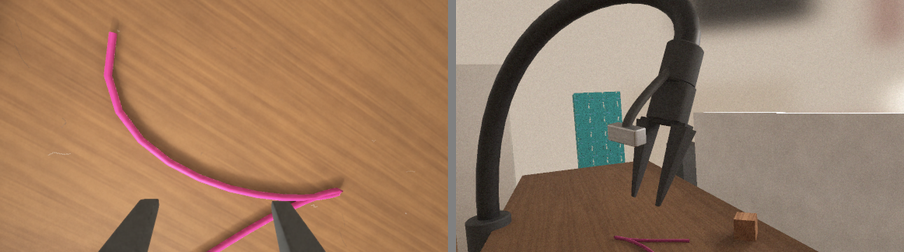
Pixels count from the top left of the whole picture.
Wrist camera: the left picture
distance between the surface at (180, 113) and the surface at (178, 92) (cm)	1.7
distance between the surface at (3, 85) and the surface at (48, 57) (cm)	3.6
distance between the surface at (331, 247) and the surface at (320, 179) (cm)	6.8
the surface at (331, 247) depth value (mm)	232
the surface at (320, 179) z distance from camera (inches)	8.8
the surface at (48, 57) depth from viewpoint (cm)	17.9
